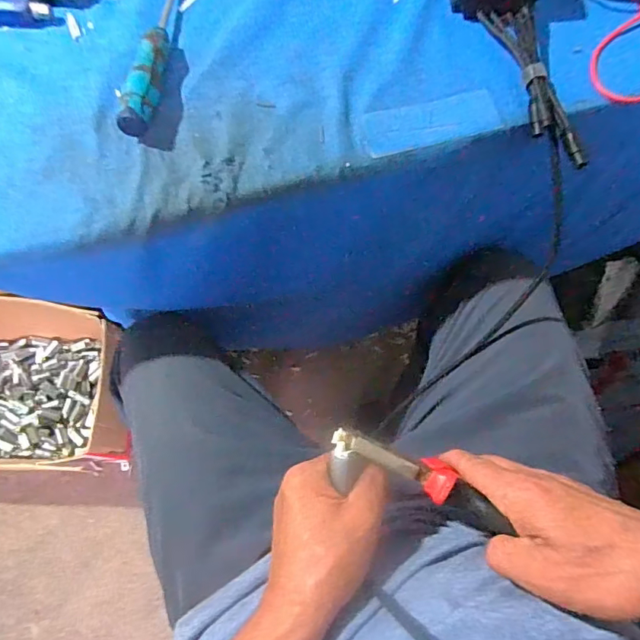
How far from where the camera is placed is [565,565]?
0.251m

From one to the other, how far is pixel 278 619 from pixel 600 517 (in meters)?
0.184

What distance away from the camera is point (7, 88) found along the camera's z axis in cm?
44.9

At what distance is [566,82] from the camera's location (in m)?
0.446

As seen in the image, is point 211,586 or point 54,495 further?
point 54,495

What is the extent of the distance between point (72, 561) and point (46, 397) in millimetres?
324

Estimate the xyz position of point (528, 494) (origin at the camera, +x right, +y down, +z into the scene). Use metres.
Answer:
(0.117, 0.099, 0.276)

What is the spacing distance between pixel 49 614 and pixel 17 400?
416 mm

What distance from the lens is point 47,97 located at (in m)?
0.443

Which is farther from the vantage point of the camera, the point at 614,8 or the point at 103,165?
the point at 614,8

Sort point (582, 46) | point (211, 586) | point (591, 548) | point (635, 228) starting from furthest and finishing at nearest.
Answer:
1. point (635, 228)
2. point (582, 46)
3. point (211, 586)
4. point (591, 548)

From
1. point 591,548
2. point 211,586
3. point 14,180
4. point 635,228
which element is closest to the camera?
point 591,548

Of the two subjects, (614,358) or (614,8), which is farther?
(614,358)

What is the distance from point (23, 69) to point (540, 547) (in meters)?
0.566

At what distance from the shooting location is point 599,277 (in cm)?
92.4

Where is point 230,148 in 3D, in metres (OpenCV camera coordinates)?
(-0.077, -0.144, 0.422)

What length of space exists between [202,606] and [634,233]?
884 mm

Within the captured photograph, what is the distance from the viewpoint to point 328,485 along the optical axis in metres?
0.312

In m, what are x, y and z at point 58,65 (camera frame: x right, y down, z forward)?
(-0.243, -0.233, 0.456)

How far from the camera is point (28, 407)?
3.092 ft

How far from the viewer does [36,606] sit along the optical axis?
33.77 inches

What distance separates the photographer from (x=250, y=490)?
1.355 ft

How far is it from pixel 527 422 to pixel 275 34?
1.402ft
